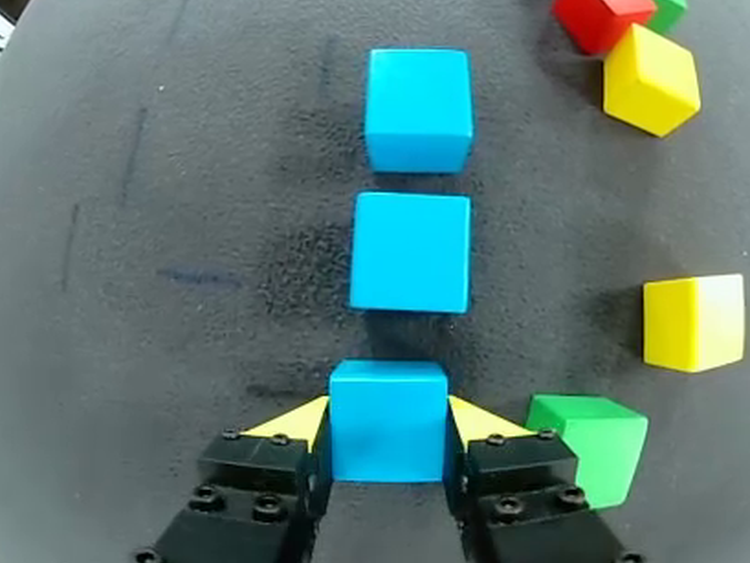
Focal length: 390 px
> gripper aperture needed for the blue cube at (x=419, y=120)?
About 0.030 m
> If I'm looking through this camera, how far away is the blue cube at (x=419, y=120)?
About 0.102 m
